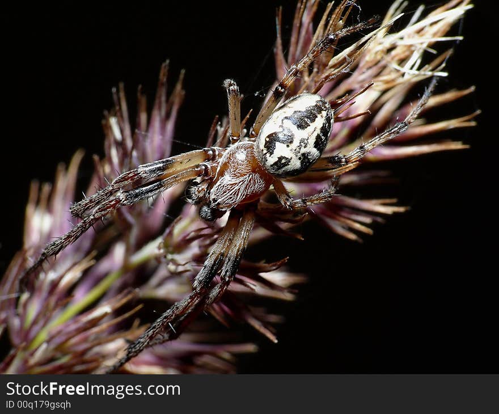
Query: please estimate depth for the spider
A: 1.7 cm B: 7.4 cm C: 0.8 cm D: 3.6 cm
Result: D: 3.6 cm
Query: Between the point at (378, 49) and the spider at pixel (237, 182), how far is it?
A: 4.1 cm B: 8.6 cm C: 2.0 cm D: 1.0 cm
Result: D: 1.0 cm
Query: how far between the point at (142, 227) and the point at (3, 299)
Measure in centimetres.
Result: 0.8 cm
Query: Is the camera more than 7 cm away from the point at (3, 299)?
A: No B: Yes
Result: A: No
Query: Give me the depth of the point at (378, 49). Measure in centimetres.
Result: 3.2 cm
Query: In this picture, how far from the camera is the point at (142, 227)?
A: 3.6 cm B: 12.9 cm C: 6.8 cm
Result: A: 3.6 cm
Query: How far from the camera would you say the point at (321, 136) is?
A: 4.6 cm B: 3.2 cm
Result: B: 3.2 cm
